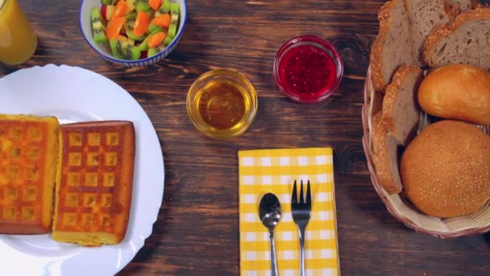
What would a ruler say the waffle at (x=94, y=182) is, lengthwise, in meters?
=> 0.121 meters
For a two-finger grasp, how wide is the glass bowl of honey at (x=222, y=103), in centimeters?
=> 7.0 centimeters
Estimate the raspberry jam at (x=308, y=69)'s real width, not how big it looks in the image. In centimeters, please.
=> 7.0 centimeters
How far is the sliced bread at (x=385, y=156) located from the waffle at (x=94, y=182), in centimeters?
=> 28.1 centimeters
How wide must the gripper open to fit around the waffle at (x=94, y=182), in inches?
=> 2.9 inches
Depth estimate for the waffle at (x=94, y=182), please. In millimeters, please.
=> 707 millimeters
